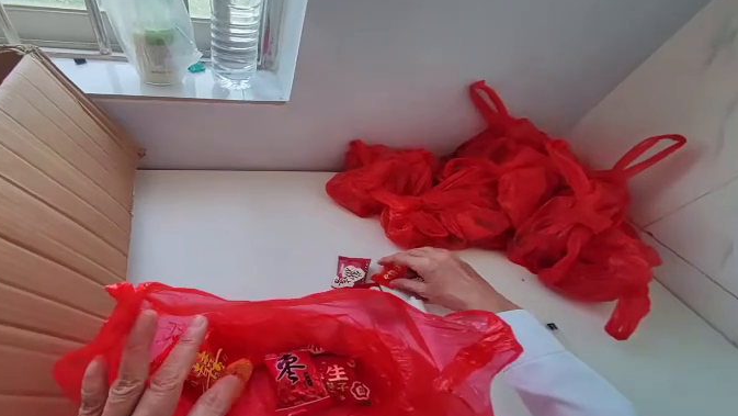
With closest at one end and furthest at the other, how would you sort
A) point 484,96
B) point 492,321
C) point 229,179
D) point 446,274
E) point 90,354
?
point 90,354 → point 492,321 → point 446,274 → point 229,179 → point 484,96

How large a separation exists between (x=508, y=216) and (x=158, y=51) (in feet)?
1.893

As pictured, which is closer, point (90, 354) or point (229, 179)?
point (90, 354)

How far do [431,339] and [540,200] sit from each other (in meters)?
0.372

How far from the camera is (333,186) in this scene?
0.562 metres

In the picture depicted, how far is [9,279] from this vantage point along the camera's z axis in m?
0.159

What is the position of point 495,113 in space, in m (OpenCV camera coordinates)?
(0.182, -0.190, 0.633)

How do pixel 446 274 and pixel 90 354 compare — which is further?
pixel 446 274

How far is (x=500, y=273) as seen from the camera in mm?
550

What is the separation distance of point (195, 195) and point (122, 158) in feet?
0.429

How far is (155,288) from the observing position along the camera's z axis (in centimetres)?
16.6

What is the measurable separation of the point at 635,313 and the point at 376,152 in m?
0.426

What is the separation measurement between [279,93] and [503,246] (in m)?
0.447

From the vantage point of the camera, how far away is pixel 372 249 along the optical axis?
676 millimetres

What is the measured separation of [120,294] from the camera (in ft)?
0.446

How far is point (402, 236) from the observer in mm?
511

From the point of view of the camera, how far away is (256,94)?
0.516 meters

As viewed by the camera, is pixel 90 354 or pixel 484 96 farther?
pixel 484 96

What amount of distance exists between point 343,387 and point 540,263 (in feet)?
1.245

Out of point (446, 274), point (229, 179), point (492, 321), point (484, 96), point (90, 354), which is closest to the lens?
point (90, 354)

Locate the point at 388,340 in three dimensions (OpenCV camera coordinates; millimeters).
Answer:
(16, 158, 315)

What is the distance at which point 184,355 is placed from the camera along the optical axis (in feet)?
0.519

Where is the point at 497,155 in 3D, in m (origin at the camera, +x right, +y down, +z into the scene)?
(0.200, -0.112, 0.673)
